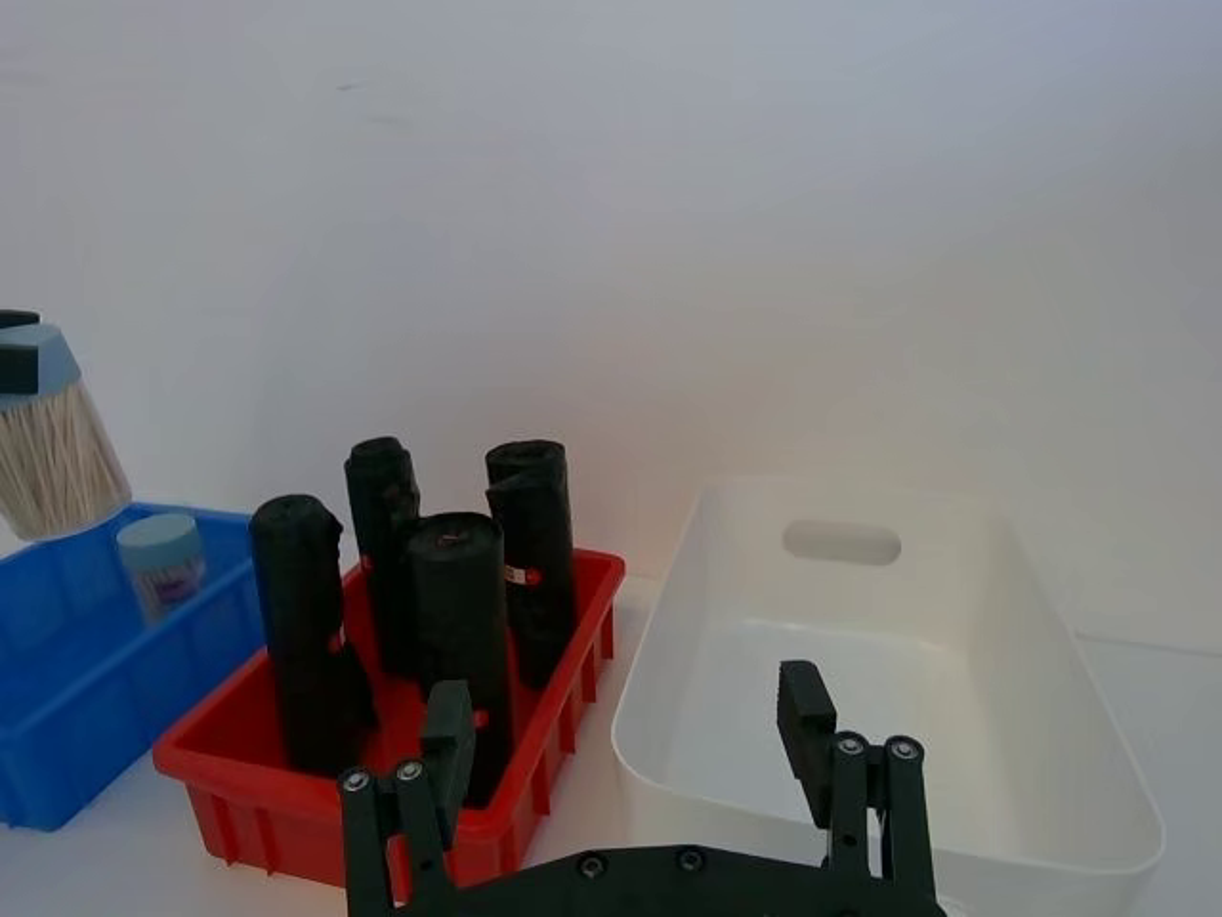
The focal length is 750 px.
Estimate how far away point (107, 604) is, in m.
0.578
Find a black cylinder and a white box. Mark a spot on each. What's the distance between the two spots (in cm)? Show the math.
Black cylinder: pixel (455, 553), depth: about 33.4 cm
White box: pixel (909, 593), depth: about 51.4 cm
Gap across the image: about 27.9 cm
Depth gap = 51.4 - 33.4 = 18.0 cm
Total distance = sqrt(gap across the image^2 + depth gap^2) = sqrt(27.9^2 + 18.0^2) = 33.2 cm
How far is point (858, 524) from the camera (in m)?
0.516
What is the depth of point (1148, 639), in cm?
53.0
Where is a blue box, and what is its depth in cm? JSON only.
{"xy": [96, 682], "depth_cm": 39.8}
